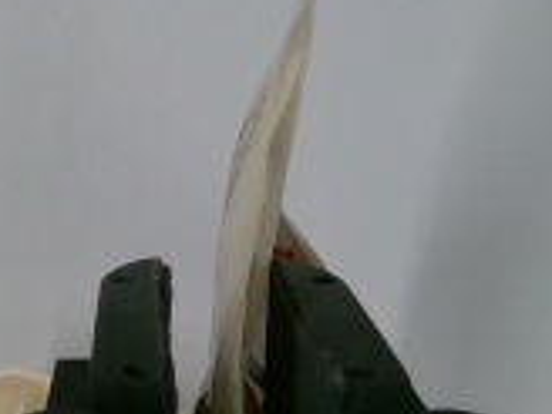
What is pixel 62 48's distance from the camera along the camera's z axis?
1.248 ft

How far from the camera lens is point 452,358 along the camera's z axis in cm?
32.2

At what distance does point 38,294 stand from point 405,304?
0.600 feet

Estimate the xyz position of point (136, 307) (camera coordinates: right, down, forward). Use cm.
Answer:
(-1.9, 1.4, 9.9)

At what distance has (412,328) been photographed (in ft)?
1.074

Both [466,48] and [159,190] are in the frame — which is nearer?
[466,48]

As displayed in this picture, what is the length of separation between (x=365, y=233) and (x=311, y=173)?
37mm

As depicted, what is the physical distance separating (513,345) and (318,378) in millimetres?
254

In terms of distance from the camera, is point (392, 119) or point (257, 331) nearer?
point (257, 331)

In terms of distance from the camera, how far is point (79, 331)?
1.181 feet

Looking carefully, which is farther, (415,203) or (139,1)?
(139,1)

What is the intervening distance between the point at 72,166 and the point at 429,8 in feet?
0.601

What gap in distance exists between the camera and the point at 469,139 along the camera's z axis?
33.2 centimetres

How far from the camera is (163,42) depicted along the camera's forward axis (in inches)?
14.50

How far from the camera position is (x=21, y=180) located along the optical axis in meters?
0.377

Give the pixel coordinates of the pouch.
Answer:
(267, 180)

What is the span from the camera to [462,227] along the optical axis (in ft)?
1.078

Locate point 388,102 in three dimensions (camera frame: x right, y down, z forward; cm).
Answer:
(4.7, -4.5, 34.2)
